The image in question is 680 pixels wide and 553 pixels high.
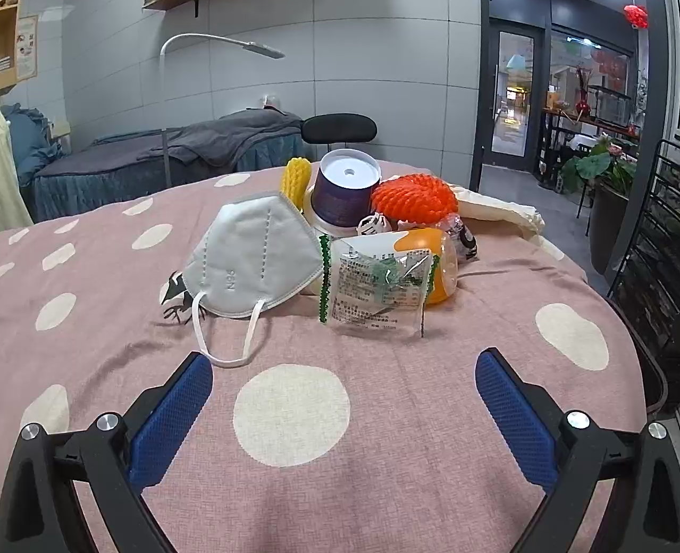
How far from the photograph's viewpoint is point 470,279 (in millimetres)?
267

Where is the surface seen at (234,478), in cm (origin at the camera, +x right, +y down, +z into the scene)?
(-5.3, 10.3, 13.7)

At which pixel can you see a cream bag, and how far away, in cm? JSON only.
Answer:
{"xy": [498, 218], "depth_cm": 31.8}

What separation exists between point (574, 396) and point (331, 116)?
4.482ft

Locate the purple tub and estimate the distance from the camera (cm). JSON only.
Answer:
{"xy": [344, 193], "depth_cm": 31.1}

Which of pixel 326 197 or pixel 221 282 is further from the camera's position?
pixel 326 197

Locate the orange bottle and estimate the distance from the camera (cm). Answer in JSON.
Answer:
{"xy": [437, 260], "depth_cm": 22.2}

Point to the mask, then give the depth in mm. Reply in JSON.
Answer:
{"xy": [252, 266], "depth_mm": 244}

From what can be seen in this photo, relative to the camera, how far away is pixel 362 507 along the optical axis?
0.397 feet

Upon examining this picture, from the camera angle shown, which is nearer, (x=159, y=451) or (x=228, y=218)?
(x=159, y=451)

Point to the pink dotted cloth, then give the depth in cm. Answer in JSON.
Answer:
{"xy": [291, 414], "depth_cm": 16.9}

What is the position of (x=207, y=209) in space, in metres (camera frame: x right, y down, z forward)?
(-0.196, -0.097, 0.447)

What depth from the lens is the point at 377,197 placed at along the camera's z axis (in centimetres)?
30.3

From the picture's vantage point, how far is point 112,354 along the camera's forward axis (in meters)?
0.206

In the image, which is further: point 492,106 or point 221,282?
point 492,106

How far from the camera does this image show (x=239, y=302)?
0.805 feet

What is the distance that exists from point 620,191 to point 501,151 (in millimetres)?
2715

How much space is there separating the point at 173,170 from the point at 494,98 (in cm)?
416.9

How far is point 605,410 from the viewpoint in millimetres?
137

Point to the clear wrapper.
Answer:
(376, 288)

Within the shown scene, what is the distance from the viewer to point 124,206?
547 millimetres

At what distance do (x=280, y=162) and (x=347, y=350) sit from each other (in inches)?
41.28

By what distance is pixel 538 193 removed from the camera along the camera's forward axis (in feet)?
10.076
